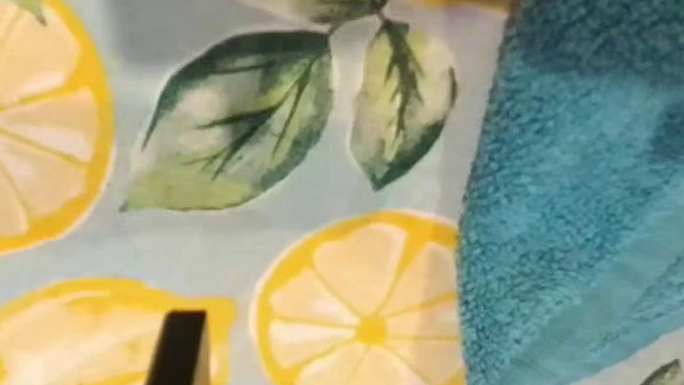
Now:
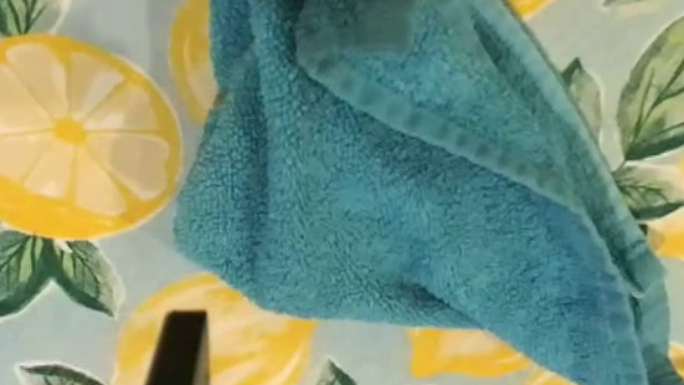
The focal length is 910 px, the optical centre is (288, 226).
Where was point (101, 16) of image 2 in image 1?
out of view
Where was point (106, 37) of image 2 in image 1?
out of view
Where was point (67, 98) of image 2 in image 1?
out of view
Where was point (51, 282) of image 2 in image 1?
out of view
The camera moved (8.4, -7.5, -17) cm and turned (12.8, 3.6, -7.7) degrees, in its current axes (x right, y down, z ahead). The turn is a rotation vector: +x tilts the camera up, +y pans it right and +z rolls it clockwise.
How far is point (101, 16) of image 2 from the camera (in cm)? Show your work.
Match in image 1: out of view, so can't triangulate
Depth ≈ 29.5 cm
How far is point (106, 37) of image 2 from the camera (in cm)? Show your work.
Match in image 1: out of view, so can't triangulate
Depth ≈ 29.8 cm
